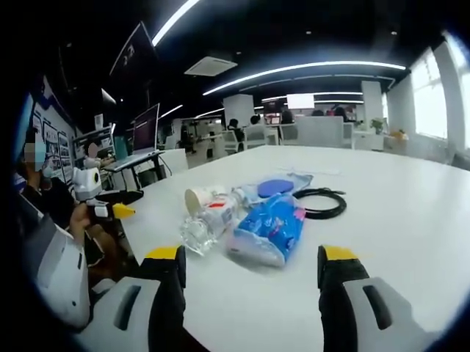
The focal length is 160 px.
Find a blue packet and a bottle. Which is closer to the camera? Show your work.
Blue packet: at (266, 236), depth ~ 19.7 cm
Bottle: at (203, 229), depth ~ 23.4 cm
Comparison: 19.7 < 23.4
Closer to the camera: blue packet
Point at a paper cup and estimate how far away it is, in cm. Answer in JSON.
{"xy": [198, 197], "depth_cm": 30.1}
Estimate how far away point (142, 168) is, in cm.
157.3
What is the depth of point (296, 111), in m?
3.331
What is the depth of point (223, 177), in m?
0.609
